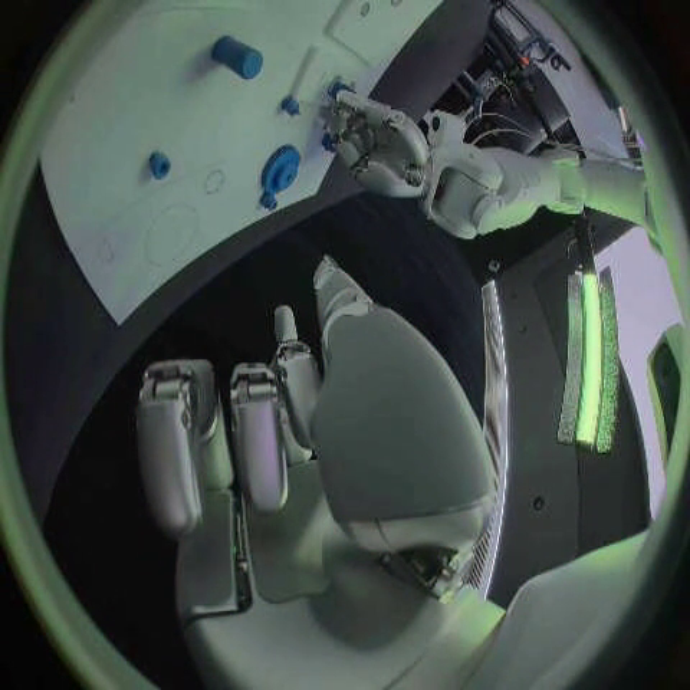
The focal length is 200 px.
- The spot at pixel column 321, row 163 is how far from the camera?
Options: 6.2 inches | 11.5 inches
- 11.5 inches
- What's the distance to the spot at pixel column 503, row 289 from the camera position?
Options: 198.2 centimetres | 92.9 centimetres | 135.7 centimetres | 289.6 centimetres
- 198.2 centimetres
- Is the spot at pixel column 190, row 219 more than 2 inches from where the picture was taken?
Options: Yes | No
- Yes
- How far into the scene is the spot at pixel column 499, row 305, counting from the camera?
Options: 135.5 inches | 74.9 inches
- 74.9 inches
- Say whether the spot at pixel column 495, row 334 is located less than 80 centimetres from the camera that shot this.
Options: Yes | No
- No
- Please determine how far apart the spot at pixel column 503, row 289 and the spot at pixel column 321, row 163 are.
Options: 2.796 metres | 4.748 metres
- 2.796 metres
